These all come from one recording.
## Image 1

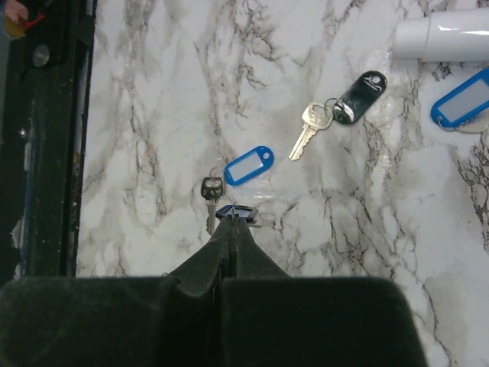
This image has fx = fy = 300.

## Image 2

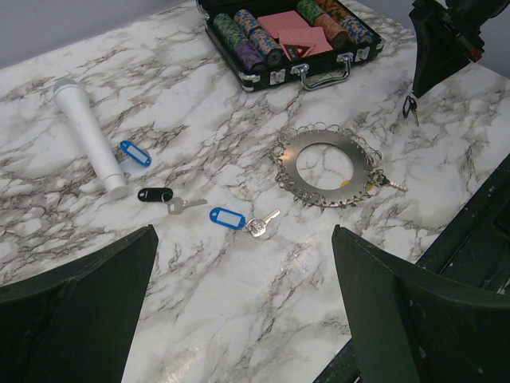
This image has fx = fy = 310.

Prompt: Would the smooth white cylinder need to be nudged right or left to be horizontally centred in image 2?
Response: Right.

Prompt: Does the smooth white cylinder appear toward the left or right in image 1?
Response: Right.

